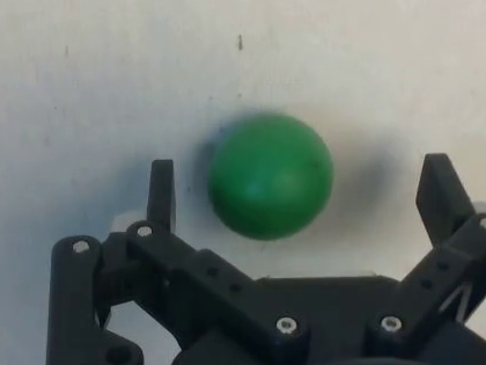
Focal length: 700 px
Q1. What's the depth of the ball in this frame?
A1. ~221 mm.

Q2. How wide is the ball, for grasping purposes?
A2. ~42 mm.

